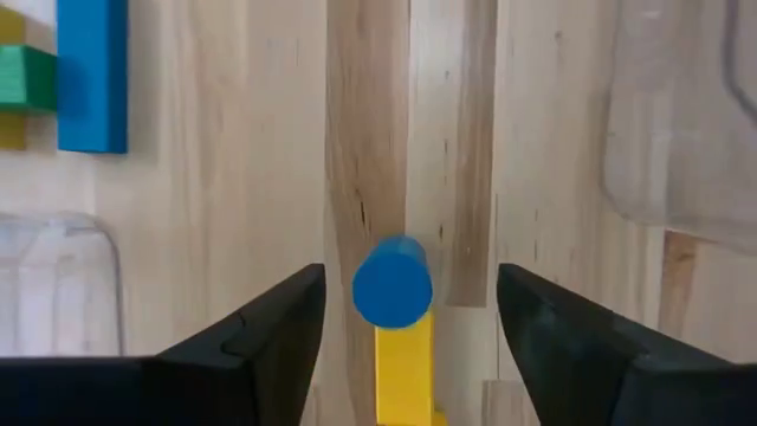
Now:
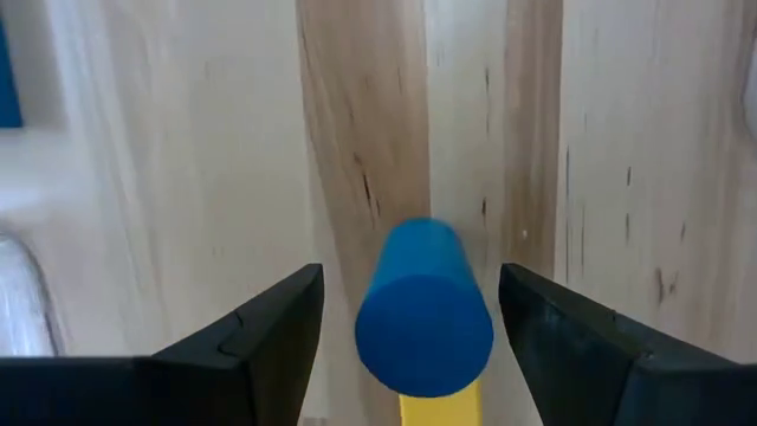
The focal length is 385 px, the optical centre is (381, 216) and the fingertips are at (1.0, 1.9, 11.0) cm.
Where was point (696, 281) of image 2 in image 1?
[581, 288]
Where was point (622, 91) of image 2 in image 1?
[531, 163]
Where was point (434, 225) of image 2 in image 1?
[407, 240]
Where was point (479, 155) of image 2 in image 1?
[439, 196]
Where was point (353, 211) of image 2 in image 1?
[352, 227]
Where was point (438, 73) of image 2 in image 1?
[414, 142]
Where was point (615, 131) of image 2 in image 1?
[527, 187]
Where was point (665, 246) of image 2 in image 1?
[560, 263]
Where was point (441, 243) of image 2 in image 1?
[411, 251]
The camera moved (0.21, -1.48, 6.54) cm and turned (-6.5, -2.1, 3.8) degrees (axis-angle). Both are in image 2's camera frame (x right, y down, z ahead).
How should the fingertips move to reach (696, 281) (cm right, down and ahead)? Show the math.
Same point in image 1: (581, 288)
Lens distortion: small
With the camera's turn undone = (581, 288) rotated by (6.5, 2.1, -3.8) degrees = (600, 231)
Disparity in x = 600 - 696 = -96 px
Pixels from centre = 600 - 381 = 219 px
Depth = (focal length * move right - pixels from centre * move ahead) / disparity = (385 * 0.21 - 219 * 6.54) / (-96) = (80.85 - 1432.26) / (-96) = -1351.41 / (-96) = 14.1 cm
Right of the camera: about 11.7 cm
Down from the camera: about 2.4 cm
From the fingertips = (right, down, depth) - fingertips = (11.7, 2.4, 14.1) - (1.0, 1.9, 11.0) = (10.7, 0.5, 3.1) cm
Between the fingers? no
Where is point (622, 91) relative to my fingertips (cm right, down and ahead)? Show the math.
Same point in image 1: (531, 163)
Lens distortion: small
With the camera's turn undone = (531, 163) rotated by (6.5, 2.1, -3.8) degrees = (546, 106)
Disparity in x = 546 - 622 = -76 px
Pixels from centre = 546 - 381 = 165 px
Depth = (focal length * move right - pixels from centre * move ahead) / disparity = (385 * 0.21 - 165 * 6.54) / (-76) = (80.85 - 1079.1) / (-76) = -998.25 / (-76) = 13.1 cm
Right of the camera = (x - centre x) * depth / focal length = (622 - 381) * 13.1 / 385 = 8.2 cm
Down from the camera = (y - centre y) * depth / focal length = (91 - 216) * 13.1 / 385 = -4.3 cm
From the fingertips = (right, down, depth) - fingertips = (8.2, -4.3, 13.1) - (1.0, 1.9, 11.0) = (7.2, -6.2, 2.1) cm
Between the fingers? no
